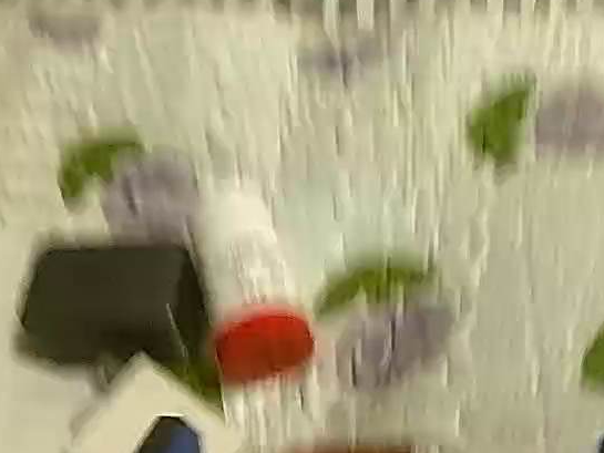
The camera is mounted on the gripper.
For the red cap at column 263, row 343, the width is 3.7 cm.
